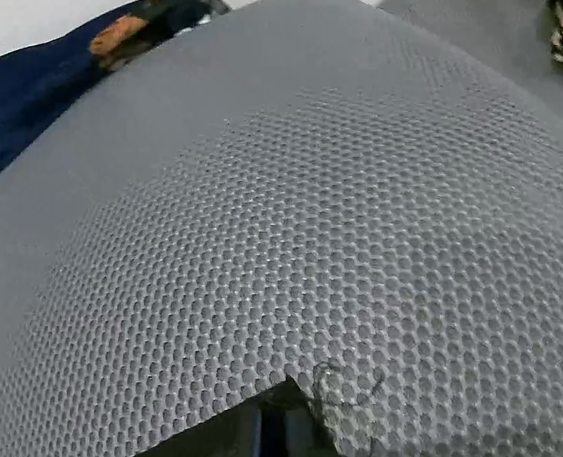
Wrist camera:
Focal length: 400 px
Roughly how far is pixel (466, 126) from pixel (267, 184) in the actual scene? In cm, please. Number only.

11.3

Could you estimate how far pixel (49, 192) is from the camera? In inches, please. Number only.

10.8

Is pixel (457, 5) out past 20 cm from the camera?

Yes.

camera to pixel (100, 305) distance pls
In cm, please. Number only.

18.6

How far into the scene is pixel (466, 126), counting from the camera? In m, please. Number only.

0.196

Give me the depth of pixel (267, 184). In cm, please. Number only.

20.4

